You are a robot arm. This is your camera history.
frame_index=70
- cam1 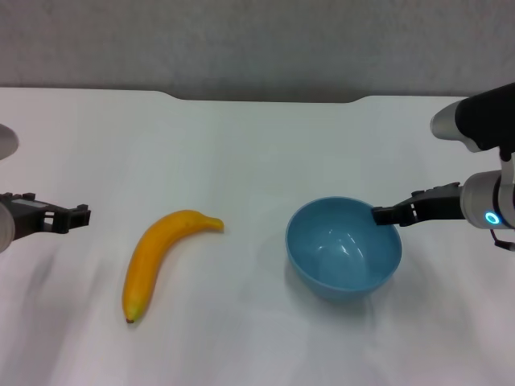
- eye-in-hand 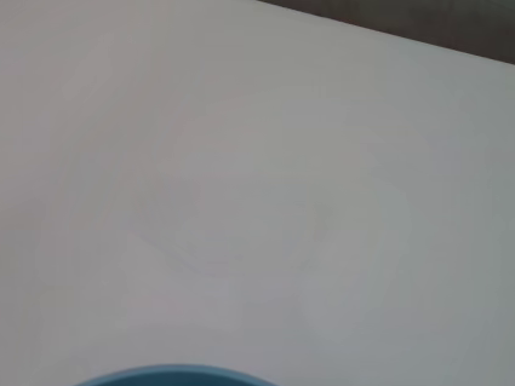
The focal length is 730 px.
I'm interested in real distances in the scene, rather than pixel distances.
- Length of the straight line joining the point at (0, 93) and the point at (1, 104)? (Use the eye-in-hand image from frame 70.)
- about 1cm
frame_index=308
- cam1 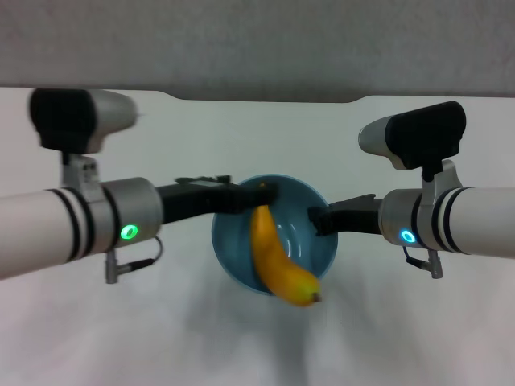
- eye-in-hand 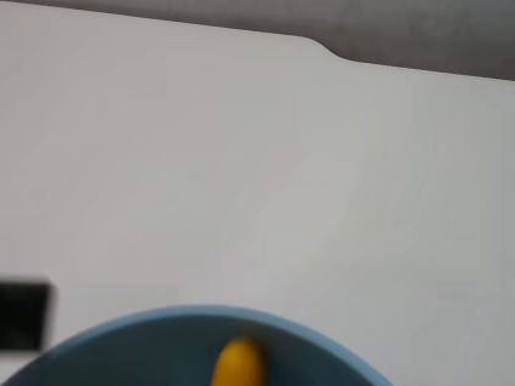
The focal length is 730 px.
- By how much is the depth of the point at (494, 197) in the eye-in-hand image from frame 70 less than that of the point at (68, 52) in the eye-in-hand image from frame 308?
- 28cm
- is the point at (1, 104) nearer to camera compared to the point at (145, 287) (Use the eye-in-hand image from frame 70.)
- no
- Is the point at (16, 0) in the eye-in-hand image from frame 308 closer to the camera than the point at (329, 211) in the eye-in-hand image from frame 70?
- no
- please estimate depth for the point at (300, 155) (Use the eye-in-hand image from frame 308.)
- about 48cm
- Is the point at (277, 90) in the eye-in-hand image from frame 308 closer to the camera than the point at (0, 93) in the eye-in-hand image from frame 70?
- no
